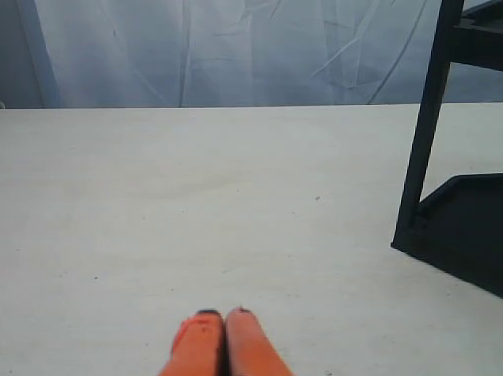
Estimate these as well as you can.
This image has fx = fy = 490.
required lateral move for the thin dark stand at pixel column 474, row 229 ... Right.
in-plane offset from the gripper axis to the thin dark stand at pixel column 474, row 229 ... Right 21 centimeters; down 9 centimeters.
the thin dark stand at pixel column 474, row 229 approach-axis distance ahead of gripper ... 29 centimeters.
